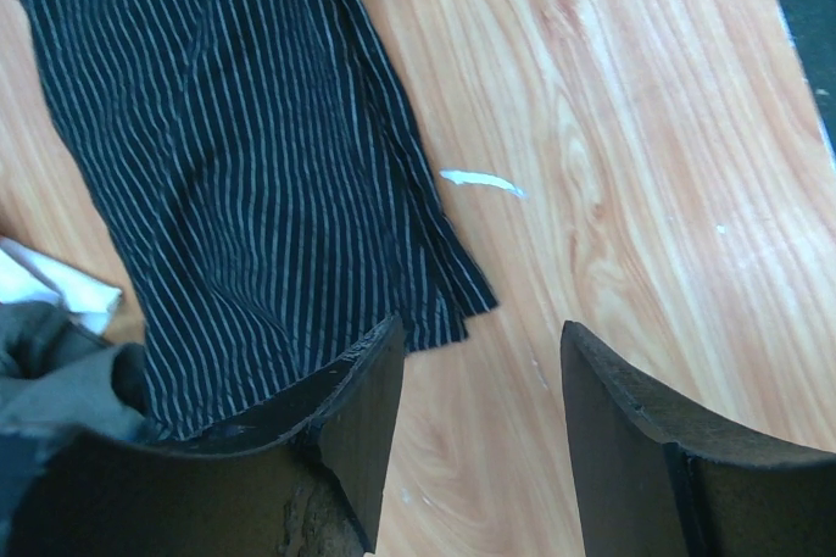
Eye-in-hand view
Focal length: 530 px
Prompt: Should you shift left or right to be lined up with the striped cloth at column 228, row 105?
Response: Left.

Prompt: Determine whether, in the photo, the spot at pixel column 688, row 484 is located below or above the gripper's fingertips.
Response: Below.

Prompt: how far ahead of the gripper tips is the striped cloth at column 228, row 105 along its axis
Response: 10.3 centimeters.

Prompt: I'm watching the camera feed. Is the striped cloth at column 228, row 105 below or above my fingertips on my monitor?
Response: Above.

